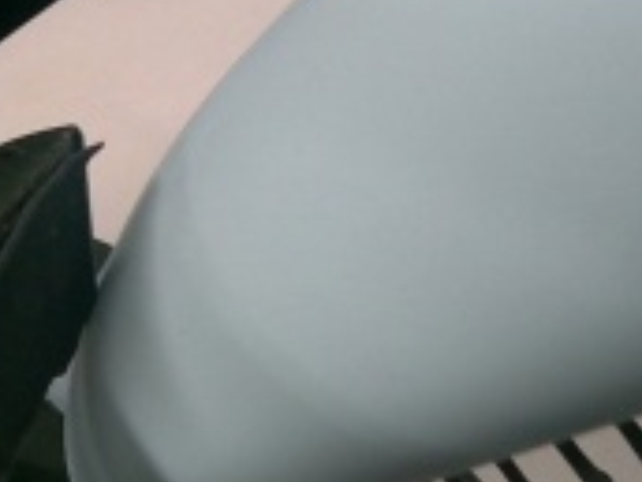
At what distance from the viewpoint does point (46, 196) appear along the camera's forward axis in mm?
89

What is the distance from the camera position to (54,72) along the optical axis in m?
0.404

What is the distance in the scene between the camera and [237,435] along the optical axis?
9.1 centimetres

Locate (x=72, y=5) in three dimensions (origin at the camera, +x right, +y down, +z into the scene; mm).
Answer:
(-145, -138, 460)

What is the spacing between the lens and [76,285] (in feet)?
0.321

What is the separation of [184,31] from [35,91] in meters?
0.085

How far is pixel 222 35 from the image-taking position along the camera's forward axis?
14.17 inches

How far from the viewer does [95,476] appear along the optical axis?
113 mm

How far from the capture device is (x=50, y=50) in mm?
427

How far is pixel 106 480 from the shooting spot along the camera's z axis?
111 mm

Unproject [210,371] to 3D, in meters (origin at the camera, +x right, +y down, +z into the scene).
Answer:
(-0.012, 0.014, 0.091)

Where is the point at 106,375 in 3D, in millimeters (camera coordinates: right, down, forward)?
(-27, 17, 105)

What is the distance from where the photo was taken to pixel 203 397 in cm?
9.3
